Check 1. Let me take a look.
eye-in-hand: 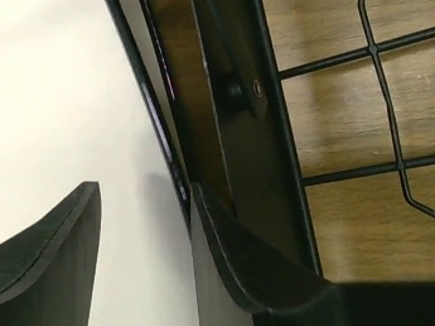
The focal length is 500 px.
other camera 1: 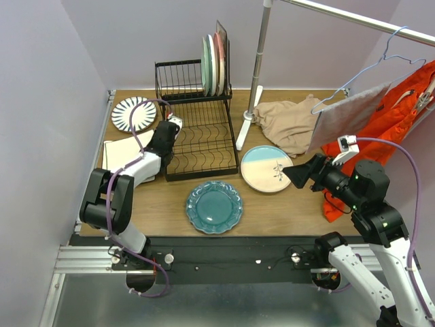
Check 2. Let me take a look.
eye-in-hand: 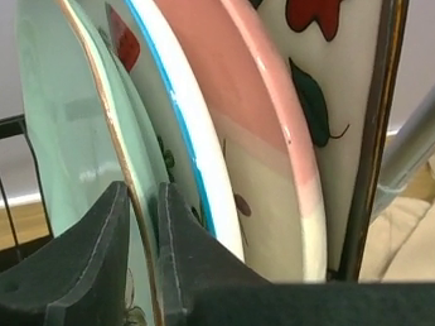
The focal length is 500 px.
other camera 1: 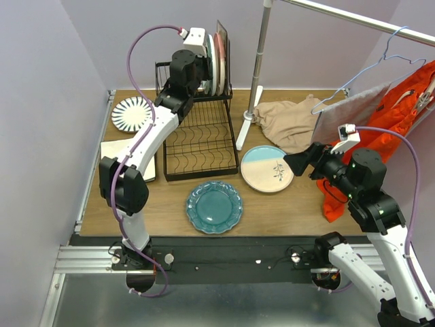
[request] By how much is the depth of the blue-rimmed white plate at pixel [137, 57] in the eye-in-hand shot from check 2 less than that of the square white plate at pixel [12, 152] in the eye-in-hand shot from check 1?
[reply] 6.9 centimetres
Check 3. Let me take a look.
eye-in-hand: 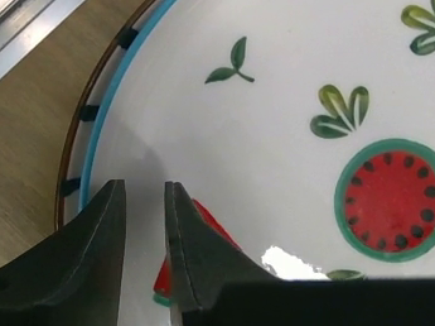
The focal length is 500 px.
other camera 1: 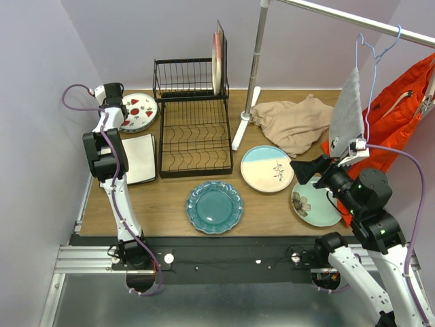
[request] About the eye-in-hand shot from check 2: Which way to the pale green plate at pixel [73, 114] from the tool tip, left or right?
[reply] left
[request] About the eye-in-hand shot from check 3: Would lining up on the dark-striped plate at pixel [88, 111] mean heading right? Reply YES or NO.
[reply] NO
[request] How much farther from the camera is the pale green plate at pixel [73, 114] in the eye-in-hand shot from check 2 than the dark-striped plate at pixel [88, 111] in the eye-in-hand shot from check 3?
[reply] 8.5 centimetres
